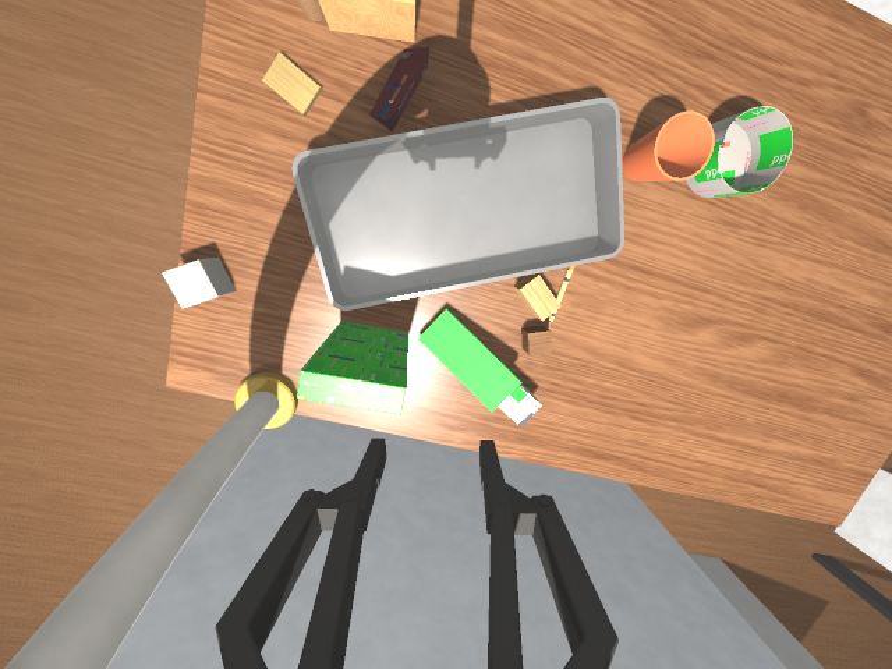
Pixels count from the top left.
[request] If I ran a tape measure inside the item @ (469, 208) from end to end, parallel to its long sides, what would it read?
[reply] Approx. 16 inches
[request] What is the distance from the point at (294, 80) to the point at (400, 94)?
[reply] Approx. 5 inches
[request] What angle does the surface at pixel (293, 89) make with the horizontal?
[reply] Approx. 0 deg
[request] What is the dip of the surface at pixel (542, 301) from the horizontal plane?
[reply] Approx. 0 deg
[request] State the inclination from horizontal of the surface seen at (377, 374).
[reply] Approx. 90 deg
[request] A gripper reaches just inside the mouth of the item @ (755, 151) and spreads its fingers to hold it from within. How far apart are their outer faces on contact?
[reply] Approx. 4 inches
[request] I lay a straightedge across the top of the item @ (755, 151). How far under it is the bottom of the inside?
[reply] Approx. 2 inches
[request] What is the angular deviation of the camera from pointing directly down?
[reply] Approx. 17 deg
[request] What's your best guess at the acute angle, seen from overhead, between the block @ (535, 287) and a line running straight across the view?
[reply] Approx. 52 deg
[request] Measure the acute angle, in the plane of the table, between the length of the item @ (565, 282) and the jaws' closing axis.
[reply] Approx. 73 deg
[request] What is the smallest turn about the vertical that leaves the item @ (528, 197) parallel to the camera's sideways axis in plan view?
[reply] Approx. 10 deg
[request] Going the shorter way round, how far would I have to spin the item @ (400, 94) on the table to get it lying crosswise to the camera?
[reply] Approx. 57 deg
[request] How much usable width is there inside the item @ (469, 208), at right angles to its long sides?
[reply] Approx. 7 inches
